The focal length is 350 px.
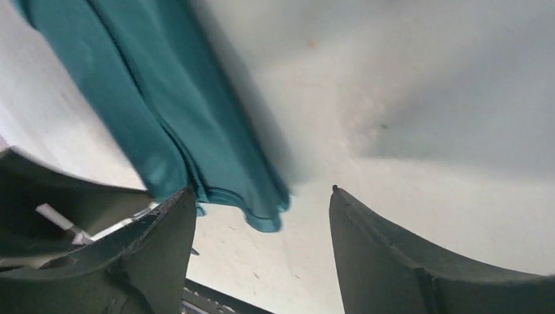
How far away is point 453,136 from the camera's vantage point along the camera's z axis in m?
0.126

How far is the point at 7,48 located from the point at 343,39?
38.8cm

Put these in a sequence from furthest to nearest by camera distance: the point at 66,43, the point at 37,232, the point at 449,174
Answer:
the point at 37,232
the point at 66,43
the point at 449,174

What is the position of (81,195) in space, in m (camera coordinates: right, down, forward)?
(-0.160, 0.031, 0.280)

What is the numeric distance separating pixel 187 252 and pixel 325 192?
0.271 ft

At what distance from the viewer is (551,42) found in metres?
0.094

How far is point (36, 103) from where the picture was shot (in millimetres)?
406

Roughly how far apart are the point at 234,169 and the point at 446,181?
121 millimetres

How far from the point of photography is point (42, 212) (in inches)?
11.07

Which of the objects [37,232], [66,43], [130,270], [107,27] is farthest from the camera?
[37,232]

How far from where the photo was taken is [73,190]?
0.276 m

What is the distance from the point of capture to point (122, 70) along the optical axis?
0.223 m

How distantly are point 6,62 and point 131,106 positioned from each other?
259mm

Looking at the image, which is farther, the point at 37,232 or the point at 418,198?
the point at 37,232

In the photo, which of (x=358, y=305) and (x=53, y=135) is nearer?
(x=358, y=305)

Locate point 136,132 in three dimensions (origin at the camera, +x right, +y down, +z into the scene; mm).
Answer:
(-108, -19, 263)

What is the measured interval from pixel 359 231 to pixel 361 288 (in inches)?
0.66

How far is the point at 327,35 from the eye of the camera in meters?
0.131

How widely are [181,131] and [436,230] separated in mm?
161

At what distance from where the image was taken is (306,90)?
153 millimetres

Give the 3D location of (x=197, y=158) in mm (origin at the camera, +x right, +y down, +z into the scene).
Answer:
(-55, 1, 241)

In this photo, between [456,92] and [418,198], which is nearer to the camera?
[456,92]

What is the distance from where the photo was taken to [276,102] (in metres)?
0.169
